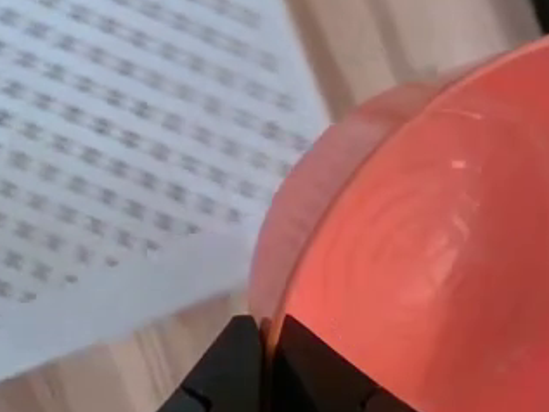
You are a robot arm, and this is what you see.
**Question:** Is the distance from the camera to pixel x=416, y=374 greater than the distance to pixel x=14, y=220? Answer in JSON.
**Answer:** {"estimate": false}

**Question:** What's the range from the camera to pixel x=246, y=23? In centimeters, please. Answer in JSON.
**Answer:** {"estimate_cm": 20.4}

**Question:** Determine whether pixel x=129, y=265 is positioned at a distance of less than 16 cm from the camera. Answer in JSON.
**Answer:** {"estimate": false}

